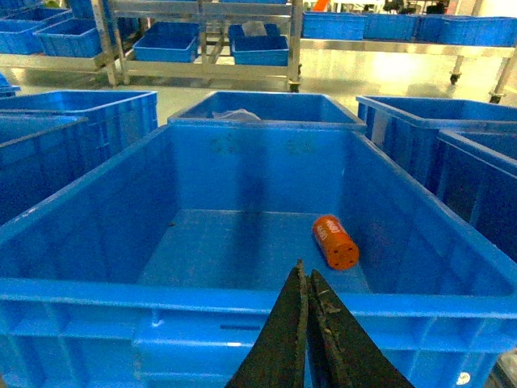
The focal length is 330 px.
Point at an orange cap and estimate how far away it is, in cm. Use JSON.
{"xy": [334, 242], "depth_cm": 43.4}
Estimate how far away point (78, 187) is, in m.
0.278
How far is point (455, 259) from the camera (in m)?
0.232
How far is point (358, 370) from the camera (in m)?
0.063
